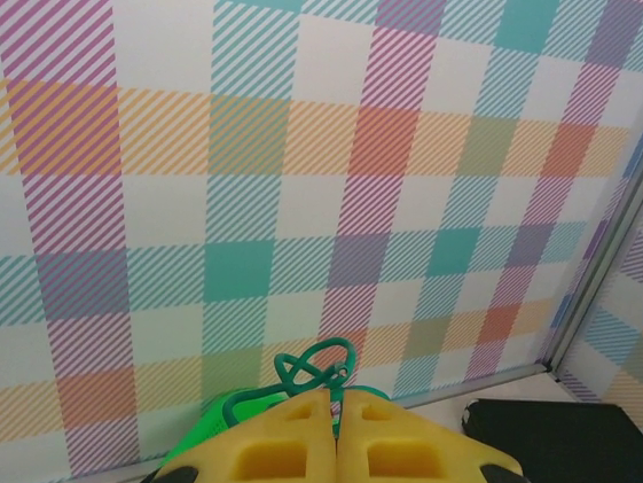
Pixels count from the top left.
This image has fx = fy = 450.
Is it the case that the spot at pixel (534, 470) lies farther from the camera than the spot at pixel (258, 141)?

Yes.

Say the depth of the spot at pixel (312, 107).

51.5 cm.

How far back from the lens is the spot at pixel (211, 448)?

6.9 cm.

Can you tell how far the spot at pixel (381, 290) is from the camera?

70.1 cm.

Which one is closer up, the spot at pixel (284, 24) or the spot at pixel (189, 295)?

The spot at pixel (284, 24).

